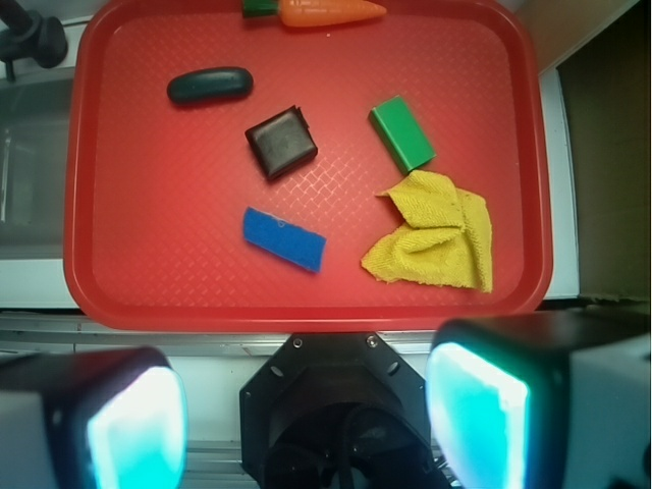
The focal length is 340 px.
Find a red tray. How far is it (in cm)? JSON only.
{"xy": [92, 275], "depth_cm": 26.3}
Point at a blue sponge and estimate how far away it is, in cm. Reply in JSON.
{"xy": [284, 238], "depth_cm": 25.5}
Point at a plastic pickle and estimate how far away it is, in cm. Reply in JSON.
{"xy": [210, 85], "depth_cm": 26.3}
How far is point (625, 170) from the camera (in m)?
0.24
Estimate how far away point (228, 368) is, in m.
0.27
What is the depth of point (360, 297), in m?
0.27
